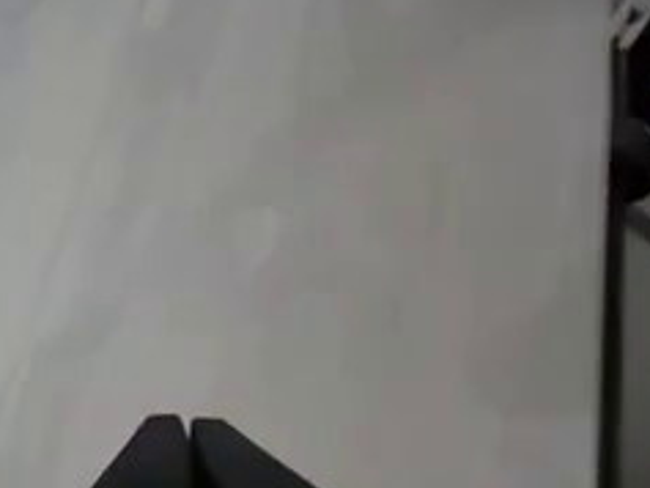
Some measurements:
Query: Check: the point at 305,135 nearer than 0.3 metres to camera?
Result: Nope.
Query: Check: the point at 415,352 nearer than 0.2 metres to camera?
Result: Nope.
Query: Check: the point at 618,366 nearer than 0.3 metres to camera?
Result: Nope.
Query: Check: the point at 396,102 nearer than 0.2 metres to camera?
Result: Nope.
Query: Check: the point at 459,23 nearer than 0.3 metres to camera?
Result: Nope.
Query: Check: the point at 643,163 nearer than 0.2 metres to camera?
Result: Nope.
